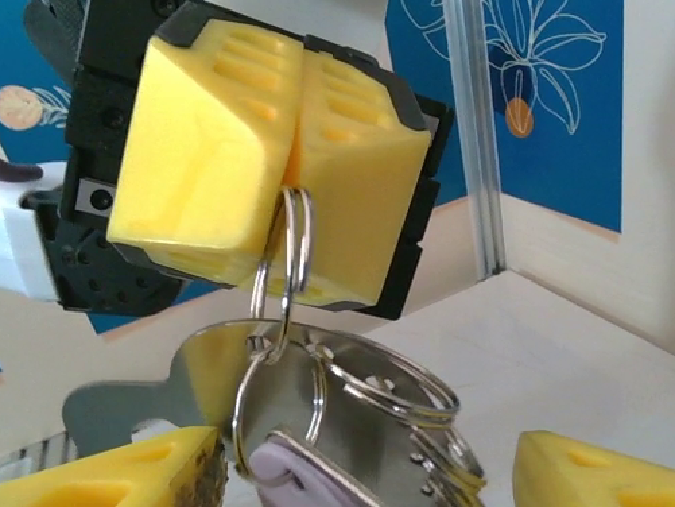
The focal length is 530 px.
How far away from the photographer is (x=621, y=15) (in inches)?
22.30

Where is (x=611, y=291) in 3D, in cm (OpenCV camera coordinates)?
(38.3, 5.4, 72.0)

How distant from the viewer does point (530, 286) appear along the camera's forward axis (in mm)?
846

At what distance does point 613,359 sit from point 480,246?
338 millimetres

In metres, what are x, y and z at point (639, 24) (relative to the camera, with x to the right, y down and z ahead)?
(0.323, -0.244, 0.551)

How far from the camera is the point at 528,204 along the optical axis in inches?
32.57

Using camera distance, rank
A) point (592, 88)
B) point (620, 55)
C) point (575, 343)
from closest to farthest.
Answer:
point (620, 55)
point (592, 88)
point (575, 343)

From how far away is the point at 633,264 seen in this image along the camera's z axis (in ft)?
2.19

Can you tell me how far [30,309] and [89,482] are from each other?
0.73 metres

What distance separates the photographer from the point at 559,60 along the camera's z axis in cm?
66.8

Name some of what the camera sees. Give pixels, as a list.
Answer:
- flat silver tag (205,367)
- keyring (291,231)

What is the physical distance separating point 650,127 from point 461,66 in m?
0.32

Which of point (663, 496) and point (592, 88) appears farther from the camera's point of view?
point (592, 88)

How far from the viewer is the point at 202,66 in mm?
83

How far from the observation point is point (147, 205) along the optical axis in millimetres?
84

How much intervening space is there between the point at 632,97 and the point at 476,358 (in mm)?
376

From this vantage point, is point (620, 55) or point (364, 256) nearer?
point (364, 256)

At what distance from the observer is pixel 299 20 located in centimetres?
14.3
